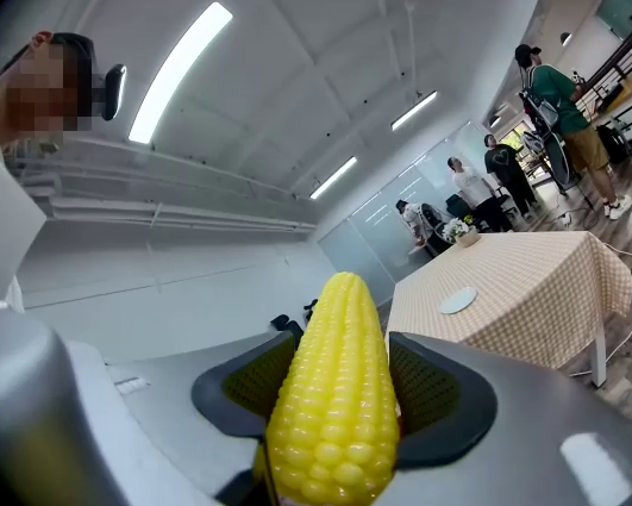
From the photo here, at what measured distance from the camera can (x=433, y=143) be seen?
325.6 centimetres

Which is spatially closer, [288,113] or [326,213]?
[288,113]

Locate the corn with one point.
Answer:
[329, 410]

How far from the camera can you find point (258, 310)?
2.629m

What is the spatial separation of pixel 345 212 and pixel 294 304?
2.610m

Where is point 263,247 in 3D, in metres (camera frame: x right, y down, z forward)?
(-1.045, -0.112, 3.560)

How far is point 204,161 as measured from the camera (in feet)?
8.050

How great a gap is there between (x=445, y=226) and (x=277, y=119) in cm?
285.6

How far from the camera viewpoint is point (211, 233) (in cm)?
288.7

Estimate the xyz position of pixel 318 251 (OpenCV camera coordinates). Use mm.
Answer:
(60, -29, 4788)

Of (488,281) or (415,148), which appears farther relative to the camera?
(415,148)

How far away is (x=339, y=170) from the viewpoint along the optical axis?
3.232m

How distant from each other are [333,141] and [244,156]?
185.7 centimetres

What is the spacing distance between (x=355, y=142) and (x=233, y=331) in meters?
4.415

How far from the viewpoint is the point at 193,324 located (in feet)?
6.195

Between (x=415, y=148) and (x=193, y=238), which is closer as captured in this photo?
(x=193, y=238)

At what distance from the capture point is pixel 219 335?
2.027m

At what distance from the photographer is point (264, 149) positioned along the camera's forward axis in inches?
115.10
